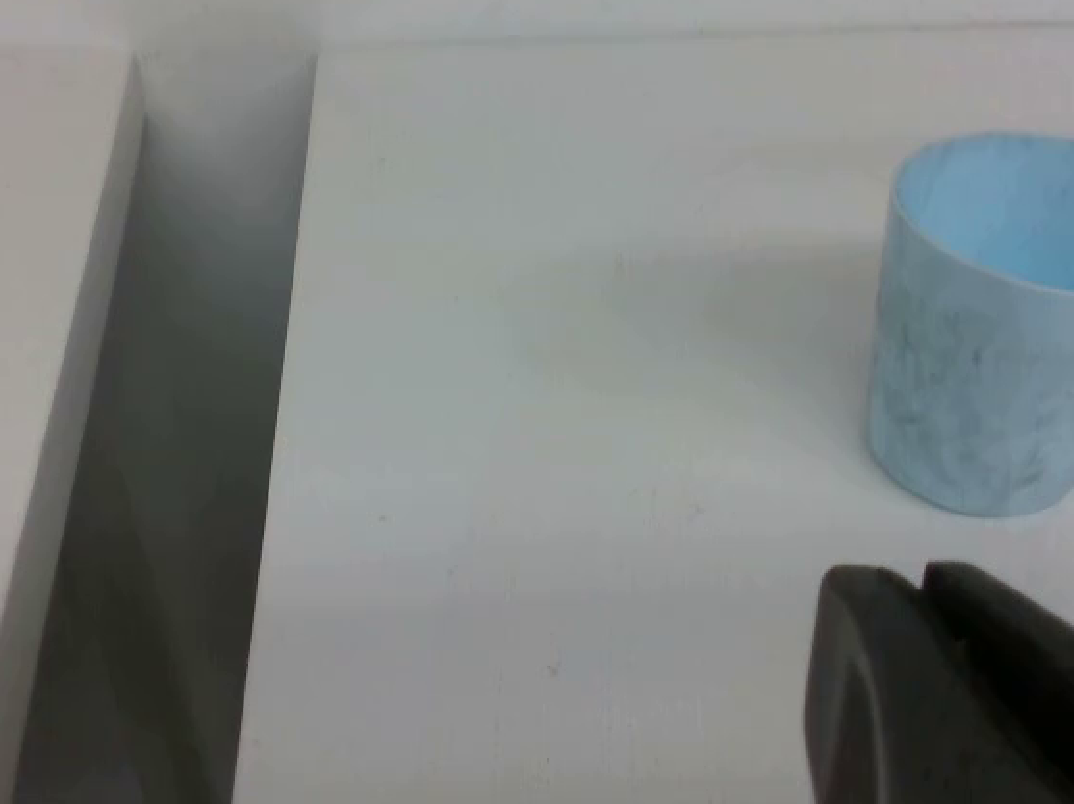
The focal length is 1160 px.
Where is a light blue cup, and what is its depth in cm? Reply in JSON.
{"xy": [982, 329], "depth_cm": 29.7}
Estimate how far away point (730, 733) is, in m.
0.290
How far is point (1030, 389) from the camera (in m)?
0.303
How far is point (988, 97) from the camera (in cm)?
54.5
